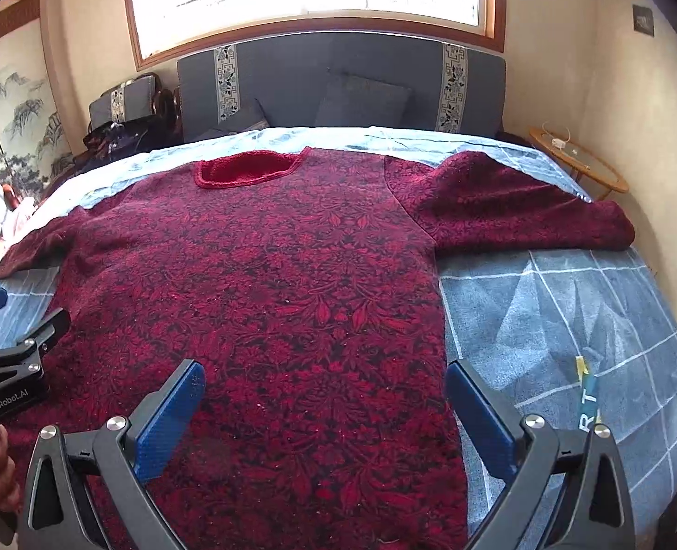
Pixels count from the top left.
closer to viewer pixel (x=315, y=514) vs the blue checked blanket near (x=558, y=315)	Pixel (x=315, y=514)
